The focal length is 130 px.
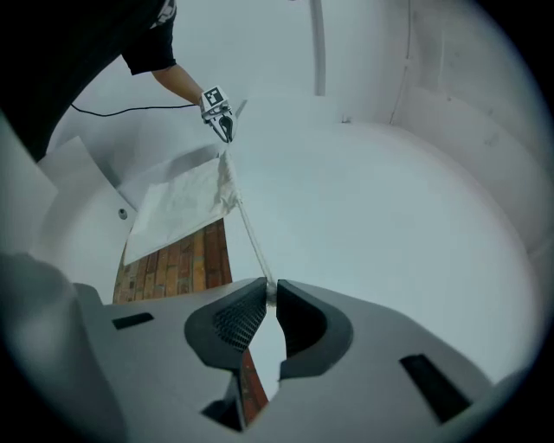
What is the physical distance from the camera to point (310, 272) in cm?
22.5

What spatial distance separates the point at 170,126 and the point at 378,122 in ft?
5.181

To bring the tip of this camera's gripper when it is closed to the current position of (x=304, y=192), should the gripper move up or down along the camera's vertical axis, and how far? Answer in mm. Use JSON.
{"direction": "up", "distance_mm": 119}

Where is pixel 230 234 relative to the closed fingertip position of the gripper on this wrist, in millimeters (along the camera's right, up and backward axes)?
(-101, 11, -192)

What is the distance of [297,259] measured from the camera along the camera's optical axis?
245 millimetres

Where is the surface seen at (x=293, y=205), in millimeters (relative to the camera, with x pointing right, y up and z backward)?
(43, 28, -331)

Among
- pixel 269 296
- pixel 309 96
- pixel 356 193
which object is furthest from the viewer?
pixel 309 96

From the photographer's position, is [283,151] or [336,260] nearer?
[336,260]

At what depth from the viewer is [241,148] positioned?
0.607 meters

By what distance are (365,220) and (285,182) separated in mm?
247

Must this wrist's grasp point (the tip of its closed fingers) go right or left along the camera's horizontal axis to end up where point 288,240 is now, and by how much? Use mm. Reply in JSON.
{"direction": "right", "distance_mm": 34}

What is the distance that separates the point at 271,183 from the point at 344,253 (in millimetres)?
281

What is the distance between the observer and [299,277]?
22.2cm

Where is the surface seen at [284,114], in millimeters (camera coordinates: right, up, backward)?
(48, 589, -643)

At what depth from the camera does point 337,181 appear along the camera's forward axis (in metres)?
0.372

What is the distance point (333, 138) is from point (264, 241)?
640 mm

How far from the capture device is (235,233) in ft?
0.981

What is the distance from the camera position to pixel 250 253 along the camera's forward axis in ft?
0.865

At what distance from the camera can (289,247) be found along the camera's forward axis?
0.860ft

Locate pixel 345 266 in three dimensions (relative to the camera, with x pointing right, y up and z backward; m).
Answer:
(0.132, -0.096, -0.222)

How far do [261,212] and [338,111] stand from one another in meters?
0.951

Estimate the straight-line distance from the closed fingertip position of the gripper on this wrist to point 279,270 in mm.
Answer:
138

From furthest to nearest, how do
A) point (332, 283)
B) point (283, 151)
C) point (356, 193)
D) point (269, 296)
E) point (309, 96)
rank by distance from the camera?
point (309, 96) > point (283, 151) > point (356, 193) > point (332, 283) > point (269, 296)

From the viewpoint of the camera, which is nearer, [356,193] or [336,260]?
[336,260]

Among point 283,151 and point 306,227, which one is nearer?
point 306,227

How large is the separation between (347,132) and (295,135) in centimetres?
31.5

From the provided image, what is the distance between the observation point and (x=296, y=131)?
0.677 meters
